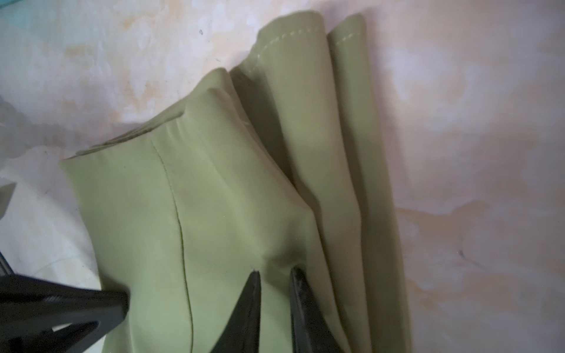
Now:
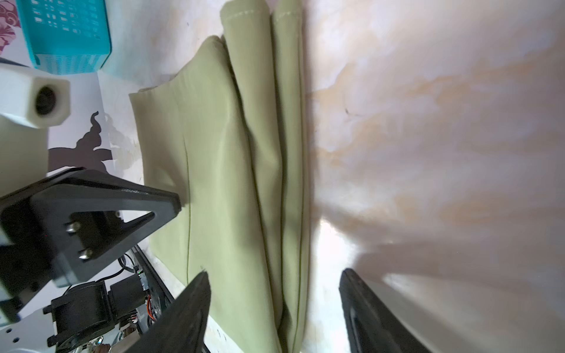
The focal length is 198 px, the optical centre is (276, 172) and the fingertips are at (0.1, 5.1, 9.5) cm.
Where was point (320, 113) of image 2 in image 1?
[416, 240]
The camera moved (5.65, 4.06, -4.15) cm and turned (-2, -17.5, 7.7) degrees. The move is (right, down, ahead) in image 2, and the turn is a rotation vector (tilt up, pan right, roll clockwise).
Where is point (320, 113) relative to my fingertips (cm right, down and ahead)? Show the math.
Same point in image 1: (416, 240)
Lens distortion: small
With the camera's turn undone = (416, 240) rotated by (2, 17.5, -7.7) degrees = (545, 224)
Disparity in x = 545 - 320 = 225 px
Pixels from centre = 545 - 276 = 269 px
Depth = (focal length * move right - pixels from centre * move ahead) / disparity = (198 * 5.65 - 269 * (-4.15)) / 225 = (1118.7 - (-1116.35)) / 225 = 2235.05 / 225 = 9.9 cm
Right of the camera: about 2.2 cm
Down from the camera: about -2.7 cm
Offset = (right, down, depth) - fingertips = (2.2, -2.7, 9.9) - (0.1, 5.1, 9.5) = (2.1, -7.8, 0.4) cm
If I closed now, would that point be between the fingertips? no
